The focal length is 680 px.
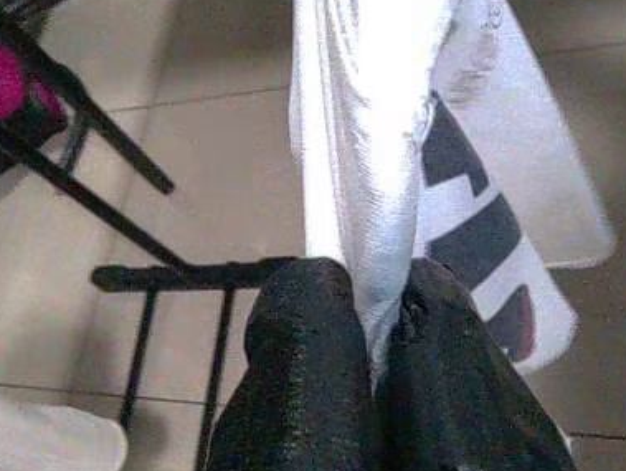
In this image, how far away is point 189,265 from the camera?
3.311ft

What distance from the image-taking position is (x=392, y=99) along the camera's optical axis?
0.075 metres

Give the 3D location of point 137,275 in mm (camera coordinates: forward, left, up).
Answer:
(1052, 272, -62)

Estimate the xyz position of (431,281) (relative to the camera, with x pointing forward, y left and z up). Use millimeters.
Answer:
(73, -13, -5)

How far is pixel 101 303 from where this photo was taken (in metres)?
1.096

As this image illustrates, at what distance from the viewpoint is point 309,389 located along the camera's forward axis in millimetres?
63

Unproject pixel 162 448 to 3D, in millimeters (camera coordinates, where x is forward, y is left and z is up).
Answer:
(925, 206, -293)

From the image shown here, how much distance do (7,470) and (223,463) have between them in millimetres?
624

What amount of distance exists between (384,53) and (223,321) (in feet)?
2.979

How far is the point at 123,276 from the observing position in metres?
1.066

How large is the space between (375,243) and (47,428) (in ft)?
2.106

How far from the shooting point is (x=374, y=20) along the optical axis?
8.1 cm

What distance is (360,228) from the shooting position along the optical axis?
76 mm

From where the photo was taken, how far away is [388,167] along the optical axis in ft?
0.241

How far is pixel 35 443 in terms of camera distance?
62.0 centimetres
